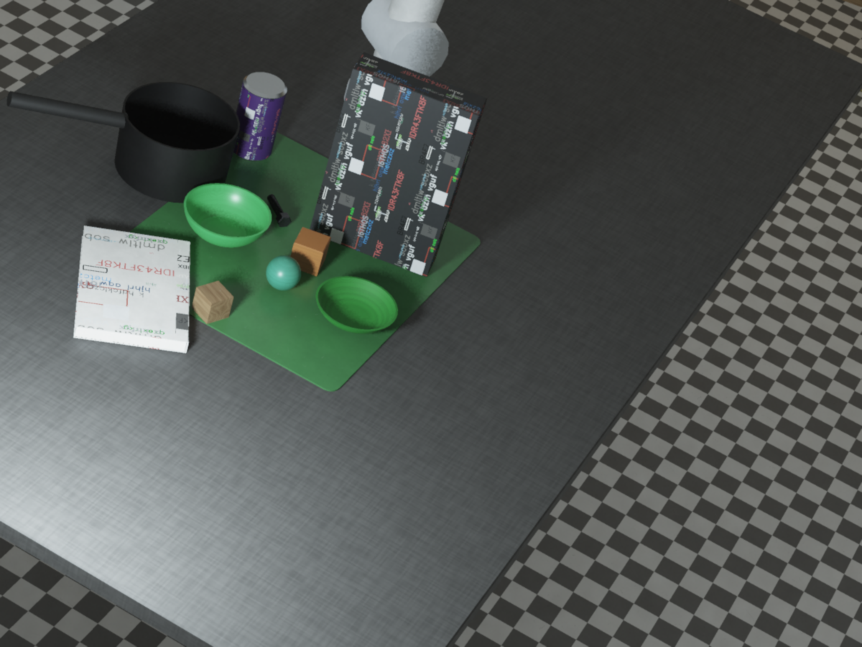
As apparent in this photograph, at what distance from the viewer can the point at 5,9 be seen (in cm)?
486.2

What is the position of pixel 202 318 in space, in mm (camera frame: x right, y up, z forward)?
(-307, 7, 2703)

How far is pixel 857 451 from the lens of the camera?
4374mm

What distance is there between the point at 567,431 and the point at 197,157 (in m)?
0.652

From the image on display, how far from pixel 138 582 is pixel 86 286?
0.507 metres

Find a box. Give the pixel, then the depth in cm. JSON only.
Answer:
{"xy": [396, 163], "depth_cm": 280.7}

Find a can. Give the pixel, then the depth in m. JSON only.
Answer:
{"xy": [258, 115], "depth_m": 2.958}

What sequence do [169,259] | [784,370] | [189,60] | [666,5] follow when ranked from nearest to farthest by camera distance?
1. [169,259]
2. [189,60]
3. [666,5]
4. [784,370]

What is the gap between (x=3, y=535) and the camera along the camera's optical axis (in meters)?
2.352

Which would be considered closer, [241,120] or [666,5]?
[241,120]

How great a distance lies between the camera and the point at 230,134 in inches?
115.92

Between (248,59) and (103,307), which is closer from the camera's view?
(103,307)

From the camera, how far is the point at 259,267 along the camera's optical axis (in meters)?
2.822

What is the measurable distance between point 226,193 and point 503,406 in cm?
51.8

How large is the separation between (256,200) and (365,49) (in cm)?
56.5

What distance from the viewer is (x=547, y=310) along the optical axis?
291.8cm

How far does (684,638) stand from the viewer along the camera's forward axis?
12.468 ft

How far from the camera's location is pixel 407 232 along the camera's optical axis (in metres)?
2.867

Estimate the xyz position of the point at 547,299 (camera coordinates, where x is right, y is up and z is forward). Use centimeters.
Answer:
(17.1, 3.5, 294.0)
